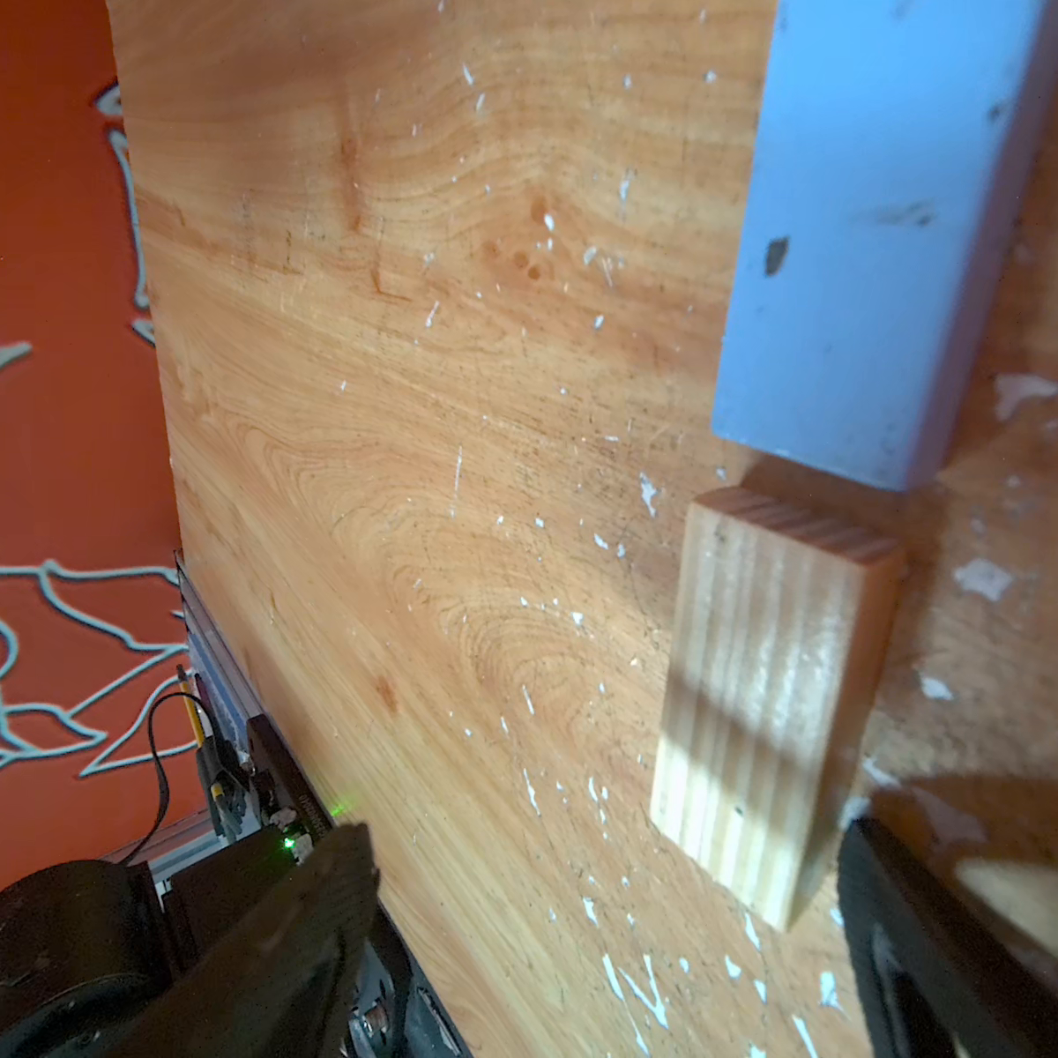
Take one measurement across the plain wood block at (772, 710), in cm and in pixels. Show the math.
Real span ≈ 3.1 cm
Edge pixels: (665, 688), (862, 729)
Apparent span = √((862 - 665)² + (729 - 688)²) = 201 px
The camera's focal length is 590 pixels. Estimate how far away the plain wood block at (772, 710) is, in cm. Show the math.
Depth = focal length · real span / apparent span = 590 · 3.1 / 201 = 9.1 cm
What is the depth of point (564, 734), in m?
0.153
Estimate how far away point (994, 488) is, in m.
0.078
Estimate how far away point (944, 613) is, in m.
0.085
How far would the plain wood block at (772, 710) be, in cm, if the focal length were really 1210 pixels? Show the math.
Depth = focal length · real span / apparent span = 1210 · 3.1 / 201 = 18.7 cm
